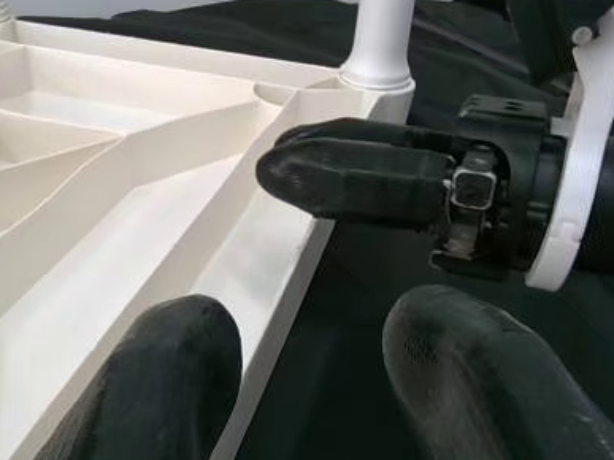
| the surface at column 45, row 140 distance to camera | 11.9 in |
| the surface at column 546, row 164 distance to camera | 8.2 in |
| distance from camera to the surface at column 195, row 122 | 12.7 in |
| farther from camera (the surface at column 578, row 419 vs the surface at column 598, row 73) | the surface at column 598, row 73 |
